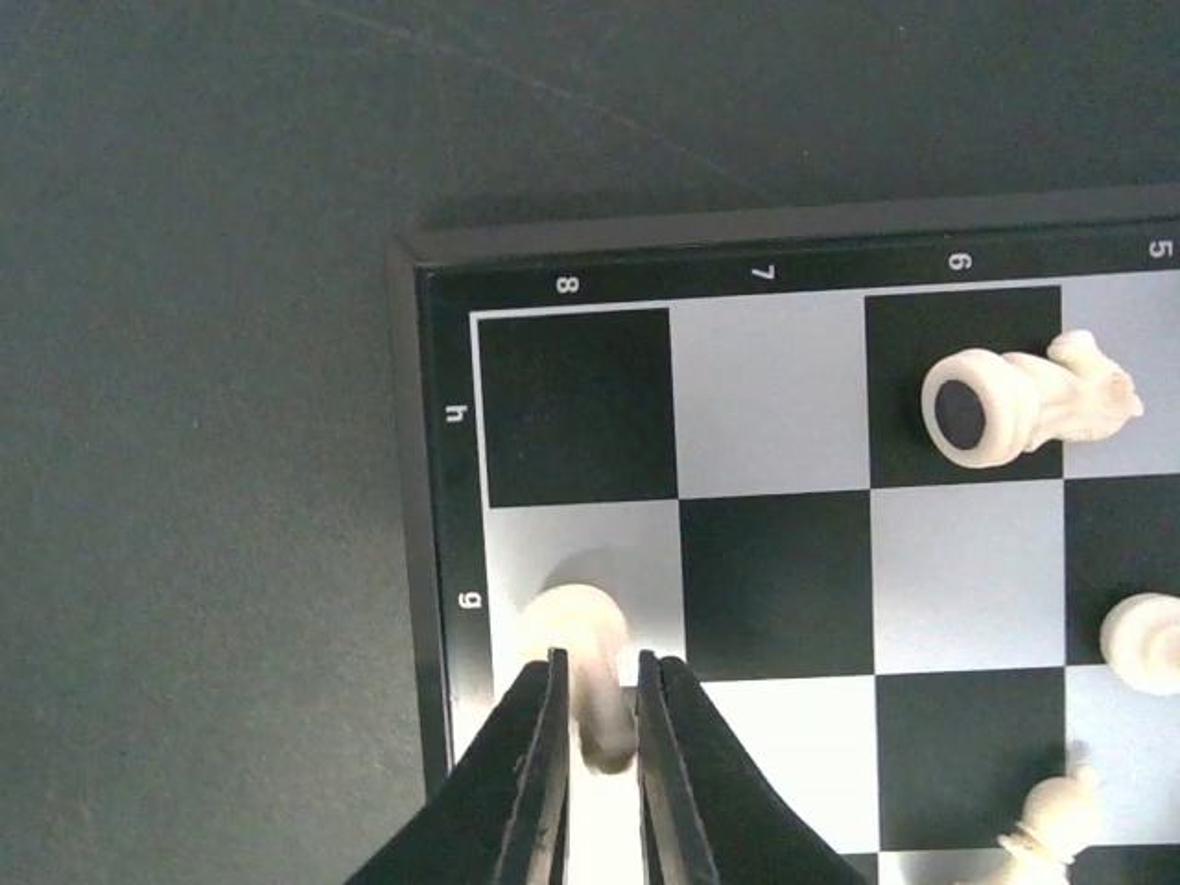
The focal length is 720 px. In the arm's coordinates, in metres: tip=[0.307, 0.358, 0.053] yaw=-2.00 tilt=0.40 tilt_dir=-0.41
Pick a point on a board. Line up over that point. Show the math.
Board: at (657, 410)
Going straight down, the gripper lands at: (603, 690)
Offset right in the image ≈ 0.009 m
Offset up in the image ≈ 0.038 m
Image right, in the arm's axes = (cos(yaw), sin(yaw)) = (cos(-2.00), sin(-2.00)) = (-0.416, -0.909)
Image up, in the arm's axes = (-sin(yaw), cos(yaw)) = (0.909, -0.416)
Move = offset right × image right + offset up × image up = 0.009 × (-0.416, -0.909) + 0.038 × (0.909, -0.416) = (0.031, -0.024) m
Goal = tip + move = (0.307, 0.358) + (0.031, -0.024) = (0.338, 0.334) m
Distance to move = √(0.031² + (-0.024)²) = 0.039 m
Lined up to begin with (within 0.02 m)? 0.039 ≥ 0.02, so no
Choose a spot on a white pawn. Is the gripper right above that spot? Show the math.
White pawn: at (1140, 627)
Going straight down, the gripper lands at: (603, 690)
Offset right in the image ≈ 0.085 m
Offset up in the image ≈ 0.002 m
Image right, in the arm's axes = (cos(yaw), sin(yaw)) = (cos(-2.00), sin(-2.00)) = (-0.416, -0.909)
Image up, in the arm's axes = (-sin(yaw), cos(yaw)) = (0.909, -0.416)
Move = offset right × image right + offset up × image up = 0.085 × (-0.416, -0.909) + 0.002 × (0.909, -0.416) = (-0.034, -0.078) m
Goal = tip + move = (0.307, 0.358) + (-0.034, -0.078) = (0.273, 0.280) m
Distance to move = √((-0.034)² + (-0.078)²) = 0.085 m
Lined up (within 0.02 m)? 0.085 ≥ 0.02, so no
